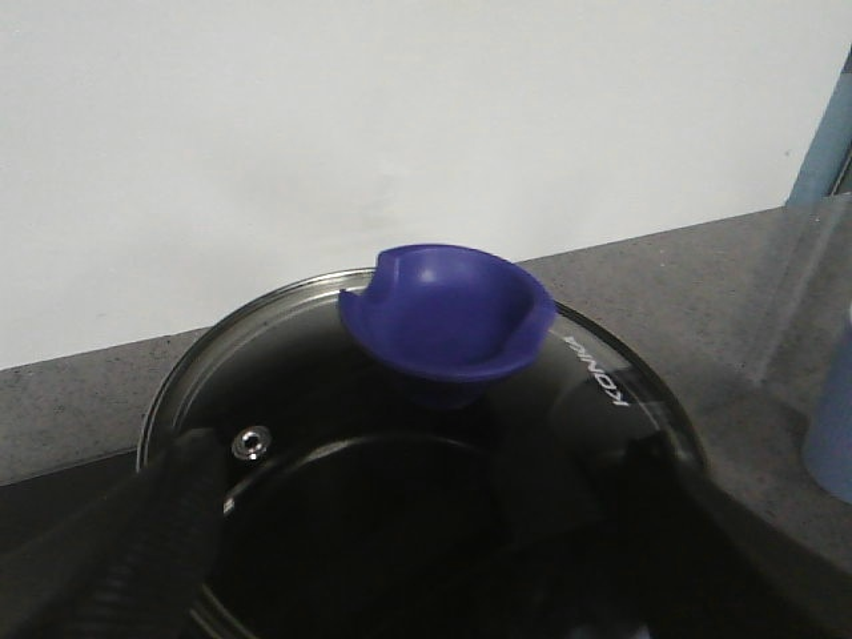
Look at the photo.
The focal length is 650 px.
> By how much should the gripper move forward to bring its tips level with the pale blue ribbed cup at <827, 453> in cm?
23.5 cm.
